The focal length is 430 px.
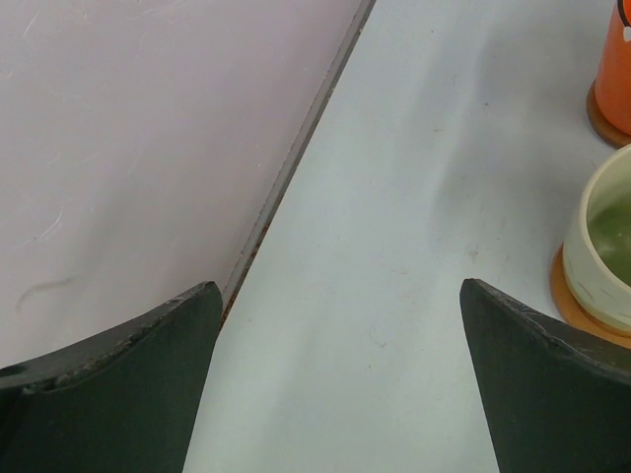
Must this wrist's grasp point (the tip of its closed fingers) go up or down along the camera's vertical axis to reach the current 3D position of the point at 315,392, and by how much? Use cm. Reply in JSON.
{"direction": "down", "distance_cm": 9.3}

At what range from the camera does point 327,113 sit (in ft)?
1.288

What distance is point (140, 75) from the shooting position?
0.292m

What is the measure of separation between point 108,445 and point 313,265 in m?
0.263

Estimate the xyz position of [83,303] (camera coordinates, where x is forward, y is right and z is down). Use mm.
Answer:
(304, -161, 46)

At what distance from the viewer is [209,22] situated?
1.063ft

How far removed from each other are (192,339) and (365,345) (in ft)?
0.650

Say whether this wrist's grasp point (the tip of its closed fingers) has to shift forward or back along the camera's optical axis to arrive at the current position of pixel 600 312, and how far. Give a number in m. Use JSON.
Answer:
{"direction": "forward", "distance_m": 0.072}

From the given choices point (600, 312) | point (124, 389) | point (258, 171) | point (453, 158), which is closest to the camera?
point (124, 389)

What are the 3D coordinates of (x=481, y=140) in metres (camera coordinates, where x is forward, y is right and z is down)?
(0.325, 0.131, -0.076)

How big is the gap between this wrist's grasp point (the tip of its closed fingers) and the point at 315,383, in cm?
18.0

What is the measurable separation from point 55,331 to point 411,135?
0.300 m

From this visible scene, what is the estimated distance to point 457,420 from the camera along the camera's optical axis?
26.3cm

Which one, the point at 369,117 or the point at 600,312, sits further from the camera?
the point at 369,117

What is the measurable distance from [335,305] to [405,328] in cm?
5.6

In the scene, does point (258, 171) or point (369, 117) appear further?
point (258, 171)

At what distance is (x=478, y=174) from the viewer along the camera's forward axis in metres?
0.316

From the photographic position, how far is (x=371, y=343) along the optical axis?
30.2 cm

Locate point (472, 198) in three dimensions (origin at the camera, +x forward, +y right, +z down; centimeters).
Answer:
(31.1, 11.8, -2.9)

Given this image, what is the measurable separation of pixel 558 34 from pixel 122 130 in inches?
13.53

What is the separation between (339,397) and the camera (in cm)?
29.7

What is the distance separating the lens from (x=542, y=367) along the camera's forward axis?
0.086m

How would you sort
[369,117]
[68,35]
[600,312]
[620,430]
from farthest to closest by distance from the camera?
[369,117] → [68,35] → [600,312] → [620,430]

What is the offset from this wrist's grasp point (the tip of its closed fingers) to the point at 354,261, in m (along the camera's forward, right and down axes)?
(0.180, 0.022, 0.000)

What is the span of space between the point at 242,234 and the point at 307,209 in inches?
2.97

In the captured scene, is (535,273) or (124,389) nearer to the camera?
(124,389)

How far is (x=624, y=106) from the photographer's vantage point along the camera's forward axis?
255 millimetres
